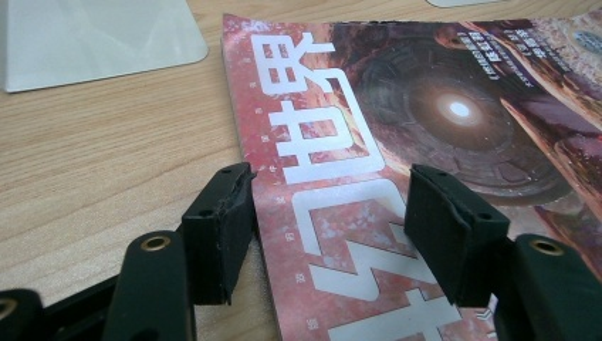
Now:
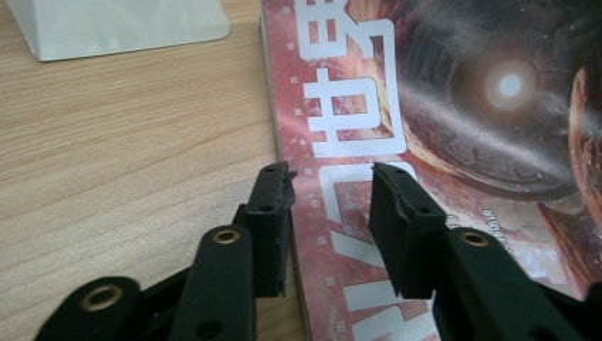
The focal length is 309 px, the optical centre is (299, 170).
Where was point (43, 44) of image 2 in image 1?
[11, 76]
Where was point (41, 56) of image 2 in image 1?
[8, 87]
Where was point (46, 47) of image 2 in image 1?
[14, 78]
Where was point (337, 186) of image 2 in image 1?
[313, 214]
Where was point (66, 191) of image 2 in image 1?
[15, 228]
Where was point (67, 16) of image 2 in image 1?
[40, 47]
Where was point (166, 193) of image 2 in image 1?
[126, 227]
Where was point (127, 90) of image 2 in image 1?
[94, 118]
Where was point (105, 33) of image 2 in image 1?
[77, 62]
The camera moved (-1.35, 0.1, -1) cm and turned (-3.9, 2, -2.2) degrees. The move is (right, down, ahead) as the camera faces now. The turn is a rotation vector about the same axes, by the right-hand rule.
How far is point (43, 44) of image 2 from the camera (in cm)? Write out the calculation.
In image 1: (11, 76)
Lens distortion: small
With the camera's turn undone = (11, 76) rotated by (3.9, -2, 2.2) degrees = (-13, 37)
Shift in x = -13 - 43 = -56 px
Pixels from centre = -13 - 299 = -312 px
Depth = (focal length · move right - pixels from centre · move ahead) / shift = (309 · (-1.35) - (-312) · (-1)) / (-56) = (-417.15 - 312) / (-56) = -729.15 / (-56) = 13.0 cm
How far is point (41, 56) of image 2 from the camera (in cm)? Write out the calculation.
In image 1: (8, 87)
Lens distortion: small
With the camera's turn undone = (8, 87) rotated by (3.9, -2, 2.2) degrees = (-16, 49)
Shift in x = -16 - 41 = -57 px
Pixels from centre = -16 - 299 = -315 px
Depth = (focal length · move right - pixels from centre · move ahead) / shift = (309 · (-1.35) - (-315) · (-1)) / (-57) = (-417.15 - 315) / (-57) = -732.15 / (-57) = 12.8 cm
